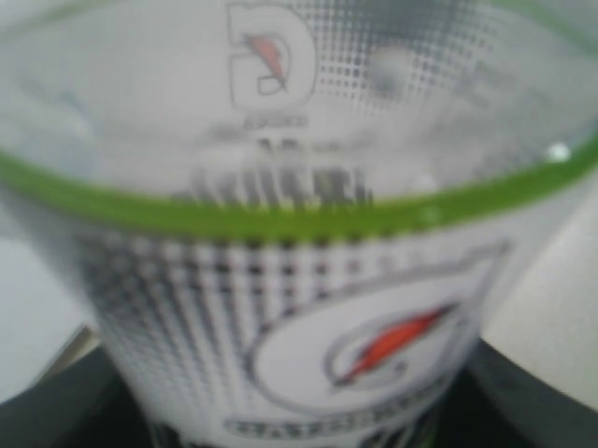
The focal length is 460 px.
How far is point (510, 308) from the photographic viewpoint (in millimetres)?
189

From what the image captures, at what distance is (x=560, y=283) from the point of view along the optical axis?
196 mm

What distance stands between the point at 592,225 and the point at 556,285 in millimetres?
47

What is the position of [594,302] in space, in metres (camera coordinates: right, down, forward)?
(0.119, 0.040, 0.185)

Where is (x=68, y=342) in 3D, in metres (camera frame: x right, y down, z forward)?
(-0.103, 0.063, 0.209)

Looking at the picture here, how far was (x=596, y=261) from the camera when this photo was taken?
202 millimetres

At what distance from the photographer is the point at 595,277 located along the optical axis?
7.70 inches

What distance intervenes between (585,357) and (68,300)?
0.749ft

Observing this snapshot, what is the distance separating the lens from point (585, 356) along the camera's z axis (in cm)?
16.8

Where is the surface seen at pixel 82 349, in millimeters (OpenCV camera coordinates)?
(-96, 65, 207)

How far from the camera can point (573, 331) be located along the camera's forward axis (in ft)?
0.579

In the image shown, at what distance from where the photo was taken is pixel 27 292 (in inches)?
9.56

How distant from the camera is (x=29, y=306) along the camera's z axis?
0.234m

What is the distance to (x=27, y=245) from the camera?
0.275 m
